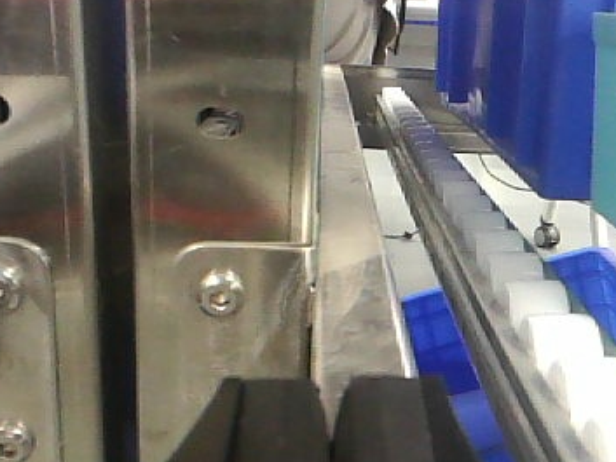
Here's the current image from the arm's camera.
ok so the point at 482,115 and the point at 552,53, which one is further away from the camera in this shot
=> the point at 482,115
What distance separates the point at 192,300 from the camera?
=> 242 millimeters
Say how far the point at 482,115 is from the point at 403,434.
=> 572 millimeters
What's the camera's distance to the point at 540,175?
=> 507 millimeters
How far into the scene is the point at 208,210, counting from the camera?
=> 230 millimeters
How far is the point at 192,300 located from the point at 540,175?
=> 318 millimeters
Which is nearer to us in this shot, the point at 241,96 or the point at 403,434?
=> the point at 403,434
